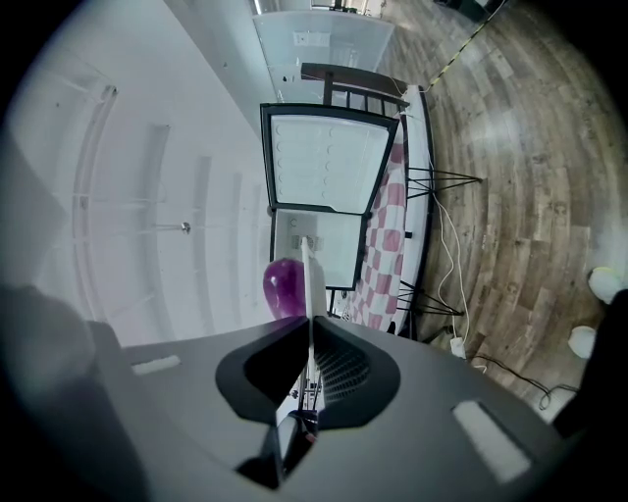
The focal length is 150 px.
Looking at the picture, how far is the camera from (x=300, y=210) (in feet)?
2.284

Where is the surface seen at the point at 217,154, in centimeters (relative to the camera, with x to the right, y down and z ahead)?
(-218.6, -211.1, 265.2)

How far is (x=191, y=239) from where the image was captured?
2492 mm

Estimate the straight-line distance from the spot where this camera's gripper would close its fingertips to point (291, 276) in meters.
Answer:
0.034

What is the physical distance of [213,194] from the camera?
3.095m

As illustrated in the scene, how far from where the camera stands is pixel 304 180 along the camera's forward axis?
593 mm

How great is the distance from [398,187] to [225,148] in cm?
356.6

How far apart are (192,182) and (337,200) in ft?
11.878

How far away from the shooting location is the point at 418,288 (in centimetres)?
122.3

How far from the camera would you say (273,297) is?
11.9 cm

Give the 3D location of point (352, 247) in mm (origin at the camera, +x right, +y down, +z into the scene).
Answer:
(220, -4, 843)

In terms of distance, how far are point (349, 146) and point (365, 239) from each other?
0.477 meters

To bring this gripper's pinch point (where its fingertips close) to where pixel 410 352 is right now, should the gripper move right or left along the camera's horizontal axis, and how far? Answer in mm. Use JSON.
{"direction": "right", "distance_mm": 55}

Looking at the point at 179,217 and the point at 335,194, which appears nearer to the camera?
the point at 335,194

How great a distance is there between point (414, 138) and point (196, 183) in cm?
407.9

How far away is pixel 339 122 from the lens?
0.410 m

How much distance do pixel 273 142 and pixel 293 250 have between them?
66.5 centimetres

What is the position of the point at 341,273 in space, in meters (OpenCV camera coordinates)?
(0.190, 0.173, 1.014)

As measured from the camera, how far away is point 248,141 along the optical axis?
2488 millimetres

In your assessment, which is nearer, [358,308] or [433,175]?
[358,308]

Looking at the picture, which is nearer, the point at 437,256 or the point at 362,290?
the point at 362,290

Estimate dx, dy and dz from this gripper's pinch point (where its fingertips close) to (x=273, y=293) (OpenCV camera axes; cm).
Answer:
(-2.8, -1.5, 1.2)

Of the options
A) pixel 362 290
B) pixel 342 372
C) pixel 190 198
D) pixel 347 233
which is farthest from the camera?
pixel 190 198

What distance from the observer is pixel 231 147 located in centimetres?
252.4

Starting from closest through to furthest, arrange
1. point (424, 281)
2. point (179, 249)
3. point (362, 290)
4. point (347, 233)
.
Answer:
point (362, 290) → point (347, 233) → point (424, 281) → point (179, 249)

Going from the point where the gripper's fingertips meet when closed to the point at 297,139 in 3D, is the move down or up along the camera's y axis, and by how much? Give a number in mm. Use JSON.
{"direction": "up", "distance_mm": 450}

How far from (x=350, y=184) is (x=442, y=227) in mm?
1029
